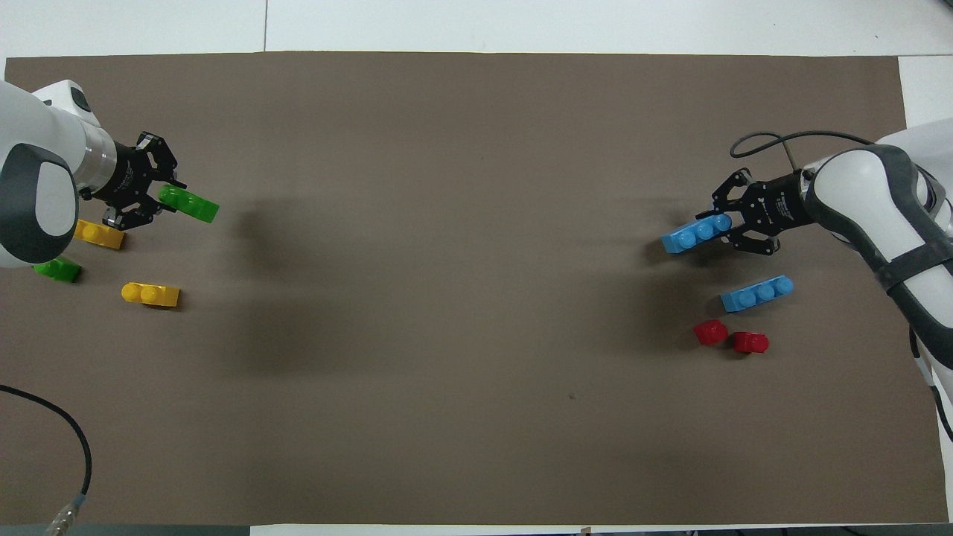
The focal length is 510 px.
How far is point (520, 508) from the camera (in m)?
0.814
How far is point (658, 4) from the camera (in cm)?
91.1
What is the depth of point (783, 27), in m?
0.912
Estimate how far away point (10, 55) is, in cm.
91.2
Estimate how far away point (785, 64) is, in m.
0.900
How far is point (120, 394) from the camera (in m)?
0.836
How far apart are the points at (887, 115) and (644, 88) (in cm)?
42.0
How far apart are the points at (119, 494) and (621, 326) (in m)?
0.851
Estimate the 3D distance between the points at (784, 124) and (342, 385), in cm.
87.5
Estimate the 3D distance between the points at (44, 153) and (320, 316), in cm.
44.1
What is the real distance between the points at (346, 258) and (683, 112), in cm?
63.2
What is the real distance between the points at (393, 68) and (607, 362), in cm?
62.3
